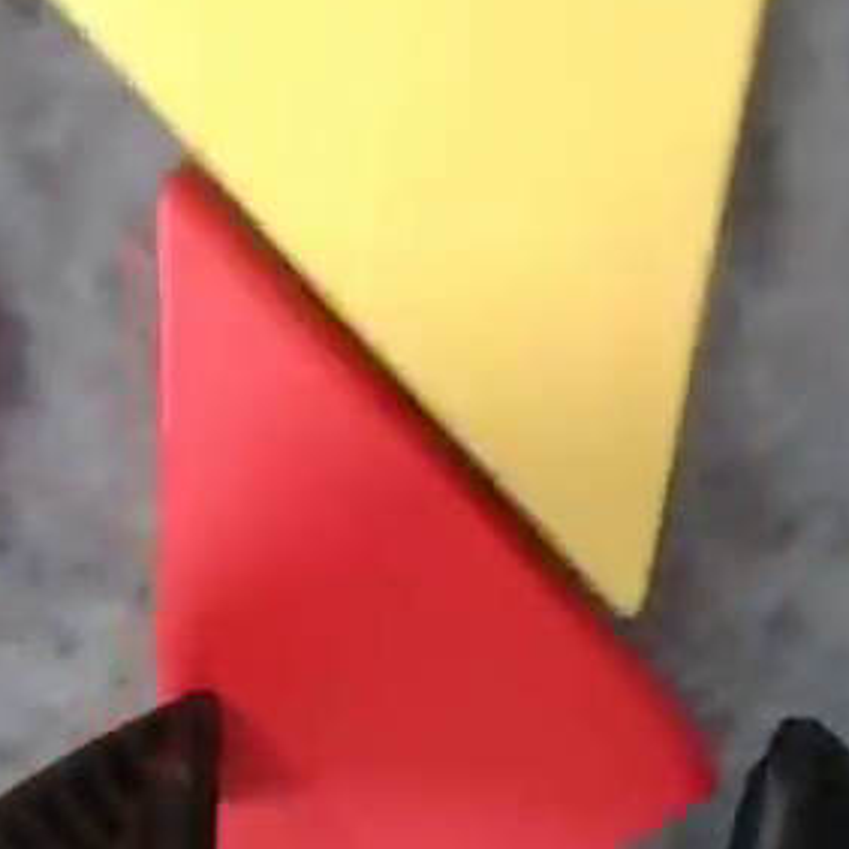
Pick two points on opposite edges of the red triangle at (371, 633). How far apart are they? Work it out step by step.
True size ≈ 3.8 cm
Edge pixels: (157, 632), (615, 635)
Apparent size = √((615 - 157)² + (635 - 632)²) = 458 px
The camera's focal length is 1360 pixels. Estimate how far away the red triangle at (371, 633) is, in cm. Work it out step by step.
Depth = focal length · true size / apparent size = 1360 · 3.8 / 458 = 11.3 cm
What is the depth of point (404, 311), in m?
0.10
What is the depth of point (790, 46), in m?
0.10
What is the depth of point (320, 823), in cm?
12.2
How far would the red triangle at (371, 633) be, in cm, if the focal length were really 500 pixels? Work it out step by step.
Depth = focal length · true size / apparent size = 500 · 3.8 / 458 = 4.1 cm
